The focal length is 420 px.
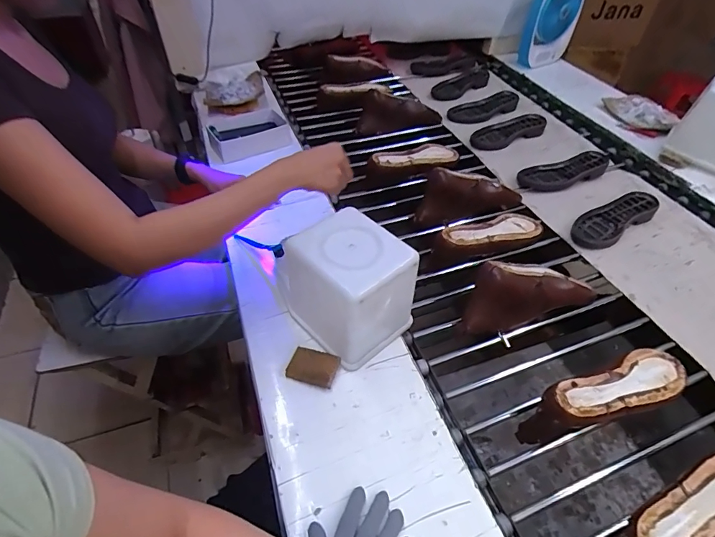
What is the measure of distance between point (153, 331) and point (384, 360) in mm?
446

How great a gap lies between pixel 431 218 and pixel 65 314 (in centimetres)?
72.9

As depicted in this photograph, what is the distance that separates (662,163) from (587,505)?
2.859ft

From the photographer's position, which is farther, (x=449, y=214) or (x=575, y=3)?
(x=575, y=3)

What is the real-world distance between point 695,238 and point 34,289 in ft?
4.290

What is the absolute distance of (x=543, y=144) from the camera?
3.832ft

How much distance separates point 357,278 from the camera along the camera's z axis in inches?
20.97

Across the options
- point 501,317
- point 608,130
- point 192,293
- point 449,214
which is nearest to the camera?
point 501,317

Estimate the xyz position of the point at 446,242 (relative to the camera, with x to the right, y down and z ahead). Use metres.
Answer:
(0.176, -0.052, 0.826)

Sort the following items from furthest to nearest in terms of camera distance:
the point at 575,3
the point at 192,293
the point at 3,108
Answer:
the point at 575,3 → the point at 192,293 → the point at 3,108

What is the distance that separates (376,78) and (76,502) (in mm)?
1481

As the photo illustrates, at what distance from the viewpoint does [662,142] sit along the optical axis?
1.146 meters

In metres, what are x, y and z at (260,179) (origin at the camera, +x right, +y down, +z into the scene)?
(-0.137, -0.125, 0.583)

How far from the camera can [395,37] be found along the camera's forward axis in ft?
5.055

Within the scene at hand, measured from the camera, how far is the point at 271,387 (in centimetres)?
59.8

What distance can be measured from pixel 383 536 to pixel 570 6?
1668 millimetres

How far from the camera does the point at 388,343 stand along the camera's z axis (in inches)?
25.44

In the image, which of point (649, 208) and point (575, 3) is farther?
point (575, 3)

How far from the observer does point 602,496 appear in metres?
0.695

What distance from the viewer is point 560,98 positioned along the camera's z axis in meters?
1.347

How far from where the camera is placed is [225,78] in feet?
4.196

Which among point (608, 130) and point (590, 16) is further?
point (590, 16)

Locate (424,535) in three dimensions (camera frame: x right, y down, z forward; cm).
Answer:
(7.6, 30.6, 47.7)
